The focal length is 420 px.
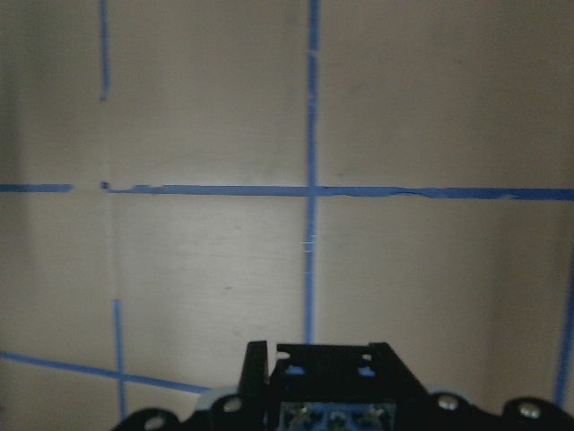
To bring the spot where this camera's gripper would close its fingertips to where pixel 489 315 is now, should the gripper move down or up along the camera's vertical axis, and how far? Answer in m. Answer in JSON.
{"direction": "down", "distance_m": 0.036}

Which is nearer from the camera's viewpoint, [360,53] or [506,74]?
[506,74]

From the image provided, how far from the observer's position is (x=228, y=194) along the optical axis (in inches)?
17.86

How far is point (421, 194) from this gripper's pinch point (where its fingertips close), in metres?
0.270

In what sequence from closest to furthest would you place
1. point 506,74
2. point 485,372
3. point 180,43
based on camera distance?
point 506,74, point 485,372, point 180,43

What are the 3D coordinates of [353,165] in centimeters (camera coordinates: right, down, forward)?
(6.4, -5.0, 40.7)

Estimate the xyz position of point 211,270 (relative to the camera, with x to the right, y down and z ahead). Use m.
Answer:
(-0.088, 0.062, 0.477)

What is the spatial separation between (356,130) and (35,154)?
40.6 centimetres

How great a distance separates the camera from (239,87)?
427mm

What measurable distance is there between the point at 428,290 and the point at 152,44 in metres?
0.385

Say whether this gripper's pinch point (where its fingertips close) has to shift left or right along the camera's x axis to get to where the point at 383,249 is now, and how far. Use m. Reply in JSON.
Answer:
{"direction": "right", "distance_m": 0.082}

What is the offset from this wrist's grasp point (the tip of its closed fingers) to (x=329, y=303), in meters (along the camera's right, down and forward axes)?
(0.031, 0.034, 0.280)

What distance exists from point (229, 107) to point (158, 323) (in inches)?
10.85

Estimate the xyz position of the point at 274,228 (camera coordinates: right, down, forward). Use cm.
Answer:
(-1.4, 1.2, 44.4)

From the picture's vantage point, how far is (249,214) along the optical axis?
45.0cm

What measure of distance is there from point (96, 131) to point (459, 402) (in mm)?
491

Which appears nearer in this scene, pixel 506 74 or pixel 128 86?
pixel 506 74

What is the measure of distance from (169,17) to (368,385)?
43.4 centimetres

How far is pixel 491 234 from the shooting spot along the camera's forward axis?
38.0 cm

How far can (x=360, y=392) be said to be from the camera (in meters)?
0.118

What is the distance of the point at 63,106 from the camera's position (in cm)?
50.0

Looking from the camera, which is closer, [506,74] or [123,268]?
[506,74]

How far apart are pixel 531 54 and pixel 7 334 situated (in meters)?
0.723

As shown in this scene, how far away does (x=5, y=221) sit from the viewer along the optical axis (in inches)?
22.10

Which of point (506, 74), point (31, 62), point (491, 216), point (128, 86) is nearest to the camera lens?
point (506, 74)

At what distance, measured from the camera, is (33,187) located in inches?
21.11

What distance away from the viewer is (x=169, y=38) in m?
0.441
